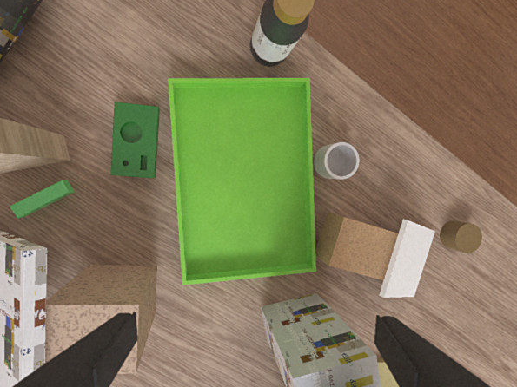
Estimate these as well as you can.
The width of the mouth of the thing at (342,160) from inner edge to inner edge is 3.2cm.
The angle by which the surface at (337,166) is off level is 0 deg.
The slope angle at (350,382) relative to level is 0 deg.
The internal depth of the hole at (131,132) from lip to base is 0.7cm.
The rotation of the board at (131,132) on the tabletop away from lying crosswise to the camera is 85 deg.
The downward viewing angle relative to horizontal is 80 deg.
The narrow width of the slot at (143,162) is 0.6cm.
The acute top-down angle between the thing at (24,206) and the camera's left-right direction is 28 deg.
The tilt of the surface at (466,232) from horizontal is 0 deg.
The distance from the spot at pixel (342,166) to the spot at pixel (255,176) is 9.9cm.
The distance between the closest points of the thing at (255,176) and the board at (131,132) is 1.2cm.
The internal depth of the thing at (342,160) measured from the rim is 2.7cm.
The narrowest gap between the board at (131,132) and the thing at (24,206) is 4.1cm.
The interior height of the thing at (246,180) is 1.9cm.
